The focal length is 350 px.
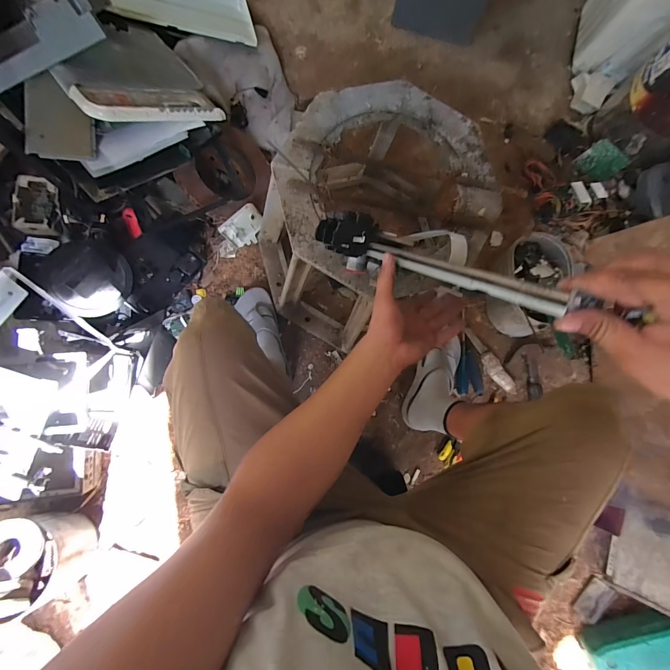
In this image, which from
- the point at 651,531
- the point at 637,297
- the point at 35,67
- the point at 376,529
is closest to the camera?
the point at 637,297

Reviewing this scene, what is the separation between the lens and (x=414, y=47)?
1078 mm

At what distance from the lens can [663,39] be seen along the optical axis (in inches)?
36.62

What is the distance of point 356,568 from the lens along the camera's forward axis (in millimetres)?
294

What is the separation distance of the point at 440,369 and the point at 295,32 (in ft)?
3.591

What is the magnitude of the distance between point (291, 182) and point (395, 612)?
1.944ft

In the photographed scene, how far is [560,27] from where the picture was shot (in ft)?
3.784

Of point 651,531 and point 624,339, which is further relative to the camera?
point 651,531

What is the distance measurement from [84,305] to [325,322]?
539 millimetres

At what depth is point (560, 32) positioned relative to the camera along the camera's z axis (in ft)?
3.759

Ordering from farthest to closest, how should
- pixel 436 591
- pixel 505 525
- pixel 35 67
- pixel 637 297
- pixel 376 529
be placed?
pixel 35 67, pixel 505 525, pixel 376 529, pixel 436 591, pixel 637 297

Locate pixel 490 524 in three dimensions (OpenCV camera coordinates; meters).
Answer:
(0.186, 0.226, 0.418)

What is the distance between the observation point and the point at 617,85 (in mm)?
1066

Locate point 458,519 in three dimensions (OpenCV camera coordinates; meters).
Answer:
(0.154, 0.231, 0.438)

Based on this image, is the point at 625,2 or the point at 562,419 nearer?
the point at 562,419

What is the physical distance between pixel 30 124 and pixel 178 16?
0.555m

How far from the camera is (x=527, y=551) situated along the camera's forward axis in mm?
405

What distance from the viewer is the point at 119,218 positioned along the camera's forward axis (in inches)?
33.50

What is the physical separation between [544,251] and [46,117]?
1.139 m

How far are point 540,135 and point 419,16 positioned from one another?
1.703 feet

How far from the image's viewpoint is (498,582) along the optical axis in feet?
1.303

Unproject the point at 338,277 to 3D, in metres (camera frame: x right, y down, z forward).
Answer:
(0.006, -0.096, 0.591)

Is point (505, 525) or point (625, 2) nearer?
point (505, 525)
